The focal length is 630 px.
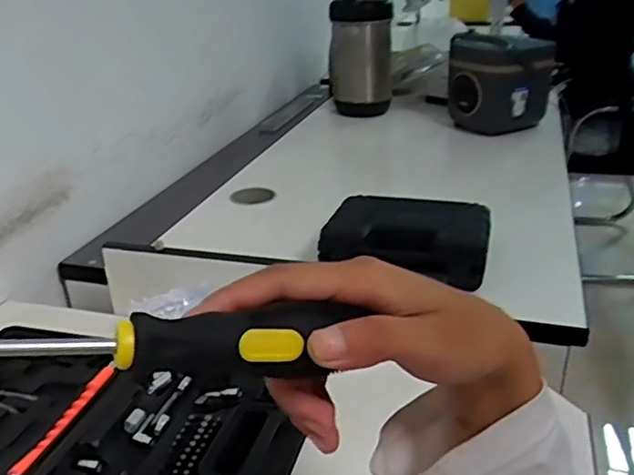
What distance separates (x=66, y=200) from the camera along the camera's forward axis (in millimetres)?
907

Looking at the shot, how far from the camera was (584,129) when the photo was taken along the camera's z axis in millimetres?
2014

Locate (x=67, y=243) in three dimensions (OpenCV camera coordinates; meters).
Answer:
(-0.352, 0.008, 0.898)

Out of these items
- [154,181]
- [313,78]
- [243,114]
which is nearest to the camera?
[154,181]

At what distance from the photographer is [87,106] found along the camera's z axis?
99.2 centimetres

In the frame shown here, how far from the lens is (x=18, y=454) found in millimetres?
532

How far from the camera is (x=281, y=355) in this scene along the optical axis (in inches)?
9.52

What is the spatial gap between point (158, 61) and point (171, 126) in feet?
0.384

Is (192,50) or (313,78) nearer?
(192,50)

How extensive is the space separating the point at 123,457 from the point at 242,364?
0.350 metres

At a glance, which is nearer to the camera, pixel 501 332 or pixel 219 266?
pixel 501 332

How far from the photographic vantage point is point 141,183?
1.078 metres

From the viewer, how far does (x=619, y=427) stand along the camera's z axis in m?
2.449

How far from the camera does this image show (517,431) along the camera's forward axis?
0.302 meters

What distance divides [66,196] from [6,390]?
0.369 m

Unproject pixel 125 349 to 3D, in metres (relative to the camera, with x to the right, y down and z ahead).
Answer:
(-0.068, 0.040, 0.226)

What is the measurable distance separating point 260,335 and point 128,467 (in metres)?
0.355

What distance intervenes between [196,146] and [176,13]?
0.248 meters

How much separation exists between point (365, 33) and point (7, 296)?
3.448 feet

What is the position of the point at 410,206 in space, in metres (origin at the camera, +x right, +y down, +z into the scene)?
(0.128, -0.043, 0.872)

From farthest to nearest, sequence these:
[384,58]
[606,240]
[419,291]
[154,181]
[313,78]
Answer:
[606,240] → [313,78] → [384,58] → [154,181] → [419,291]

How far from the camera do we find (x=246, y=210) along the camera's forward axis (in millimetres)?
1040

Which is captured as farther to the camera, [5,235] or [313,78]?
[313,78]
